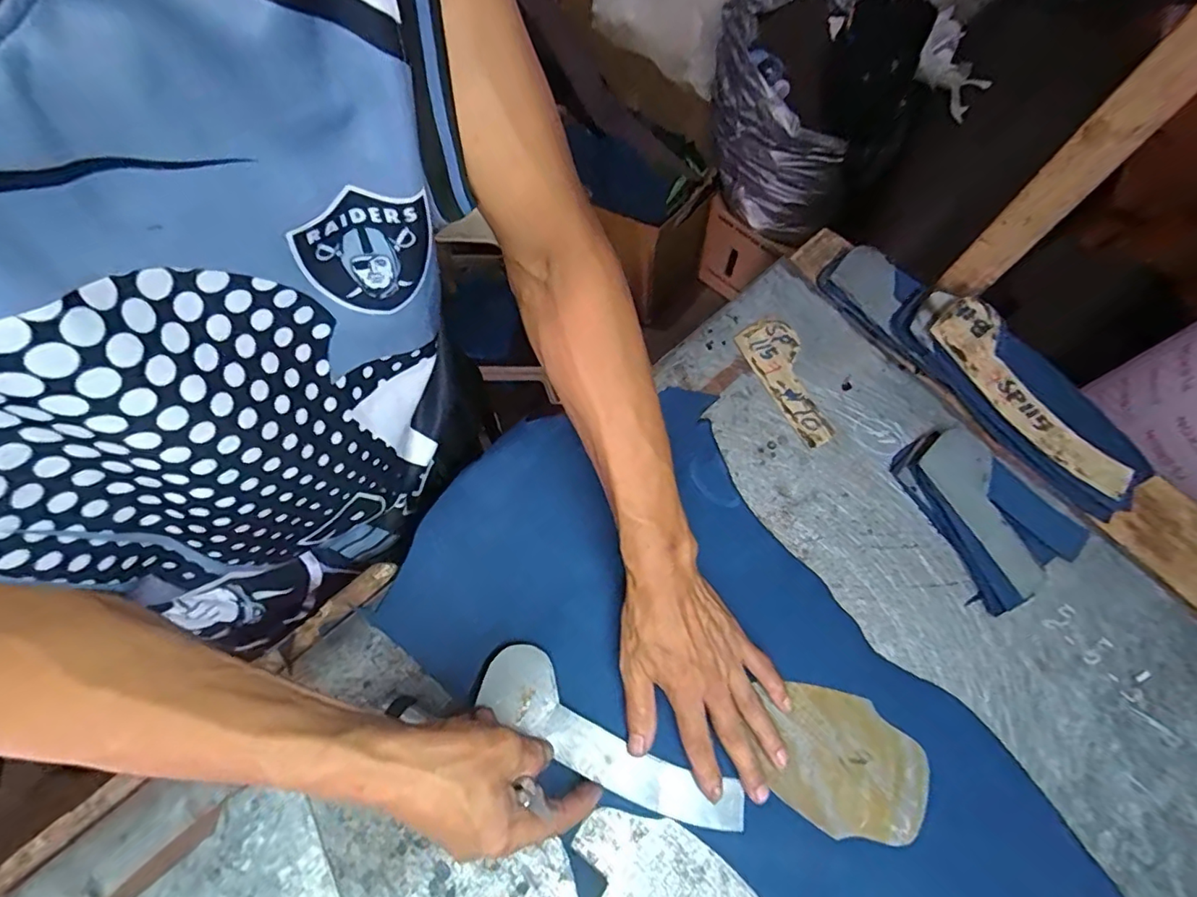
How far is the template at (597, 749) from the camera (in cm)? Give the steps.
Edge pixels: (487, 663), (741, 831)
Real size ≈ 21.9 cm
Size in pixels = √((741 - 487)² + (831 - 663)²) = 305 px
Focal length ≈ 550 px
Depth = focal length · real size / size in pixels = 550 · 21.9 / 305 = 39.5 cm
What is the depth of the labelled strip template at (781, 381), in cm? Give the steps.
Edge pixels: (754, 323), (830, 440)
Real size ≈ 13.0 cm
Size in pixels = √((830 - 754)² + (440 - 323)²) = 140 px
Depth = focal length · real size / size in pixels = 550 · 13.0 / 140 = 51.1 cm
